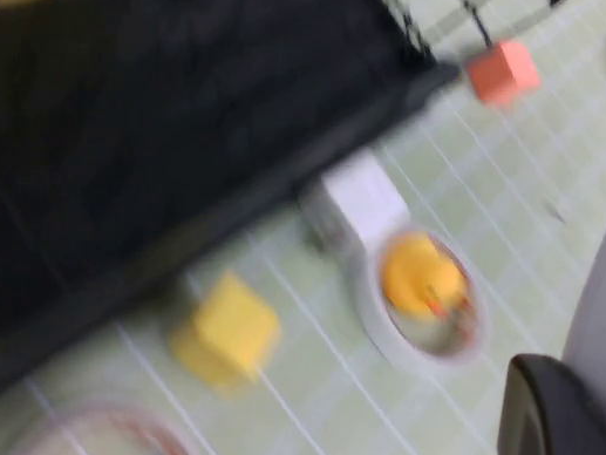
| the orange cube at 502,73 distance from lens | 0.60 m |
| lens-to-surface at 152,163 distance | 0.39 m |
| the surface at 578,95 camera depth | 0.71 m |
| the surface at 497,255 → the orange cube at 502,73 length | 0.16 m |
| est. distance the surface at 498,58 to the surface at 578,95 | 0.15 m |
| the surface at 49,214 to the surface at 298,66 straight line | 0.21 m |
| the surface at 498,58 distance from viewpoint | 0.60 m |
